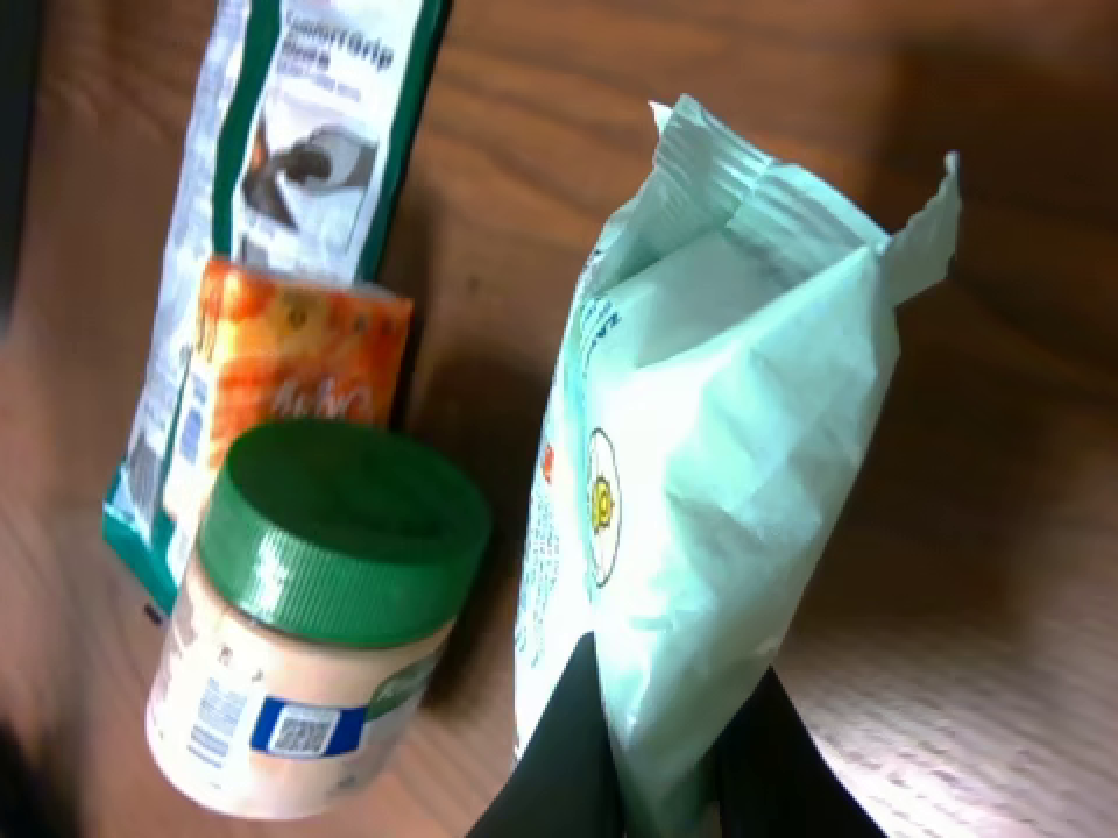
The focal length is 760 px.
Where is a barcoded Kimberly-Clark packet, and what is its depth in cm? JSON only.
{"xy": [317, 66], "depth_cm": 23.3}
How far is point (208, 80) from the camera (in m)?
0.280
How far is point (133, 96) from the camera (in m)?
0.343
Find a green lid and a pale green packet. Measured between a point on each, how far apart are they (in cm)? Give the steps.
Green lid: at (348, 520), depth ~ 17.4 cm
Pale green packet: at (788, 324), depth ~ 6.8 cm
Offset across the image ~ 8.8 cm
Depth offset = 17.4 - 6.8 = 10.6 cm
Straight-line distance = sqrt(offset across the image**2 + depth offset**2) = sqrt(8.8**2 + 10.6**2) = 13.8 cm
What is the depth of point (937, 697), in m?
0.141
